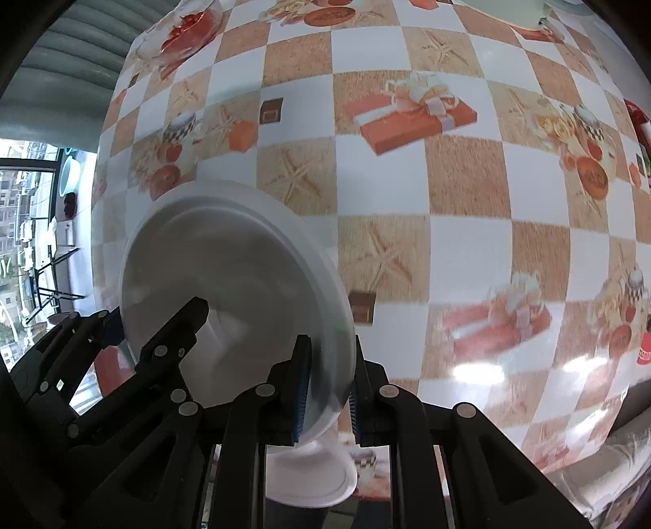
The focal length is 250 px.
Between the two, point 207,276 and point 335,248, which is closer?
point 207,276

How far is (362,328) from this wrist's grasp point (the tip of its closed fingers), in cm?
4.7

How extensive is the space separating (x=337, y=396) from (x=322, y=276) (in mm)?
44

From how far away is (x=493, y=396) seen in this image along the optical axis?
0.155m

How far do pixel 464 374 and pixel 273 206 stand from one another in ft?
0.562

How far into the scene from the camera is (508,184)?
0.134 metres

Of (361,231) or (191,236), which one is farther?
(361,231)

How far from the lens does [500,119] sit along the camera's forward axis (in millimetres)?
127

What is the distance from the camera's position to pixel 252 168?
0.567 ft

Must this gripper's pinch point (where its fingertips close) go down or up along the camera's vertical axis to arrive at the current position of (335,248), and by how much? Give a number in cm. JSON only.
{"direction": "up", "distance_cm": 5.8}

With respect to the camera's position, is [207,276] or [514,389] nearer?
[207,276]

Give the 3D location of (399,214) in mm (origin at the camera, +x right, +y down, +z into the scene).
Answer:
(46, -42, 156)

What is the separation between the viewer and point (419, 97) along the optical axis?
13.9 centimetres

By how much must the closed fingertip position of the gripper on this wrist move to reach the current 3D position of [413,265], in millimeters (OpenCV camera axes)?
(54, -46, 29)

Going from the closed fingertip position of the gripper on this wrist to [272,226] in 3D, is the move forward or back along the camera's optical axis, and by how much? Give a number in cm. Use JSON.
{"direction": "back", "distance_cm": 5.1}

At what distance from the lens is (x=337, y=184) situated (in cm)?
16.2

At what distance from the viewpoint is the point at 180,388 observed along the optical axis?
0.258 feet

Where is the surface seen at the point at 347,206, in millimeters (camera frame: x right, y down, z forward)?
(12, -48, 162)

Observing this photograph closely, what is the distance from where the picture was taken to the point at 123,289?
0.310ft

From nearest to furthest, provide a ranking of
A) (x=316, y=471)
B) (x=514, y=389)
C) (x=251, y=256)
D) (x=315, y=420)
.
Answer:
(x=315, y=420), (x=251, y=256), (x=514, y=389), (x=316, y=471)

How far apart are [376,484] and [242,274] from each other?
0.776ft

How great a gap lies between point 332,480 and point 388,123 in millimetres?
287

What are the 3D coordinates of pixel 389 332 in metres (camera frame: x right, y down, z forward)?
(0.041, 0.036, 0.167)

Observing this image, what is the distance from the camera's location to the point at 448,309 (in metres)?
0.156

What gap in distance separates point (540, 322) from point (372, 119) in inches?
7.66

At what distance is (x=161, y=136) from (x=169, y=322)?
22.2 centimetres

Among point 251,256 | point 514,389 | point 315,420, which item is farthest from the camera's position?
point 514,389
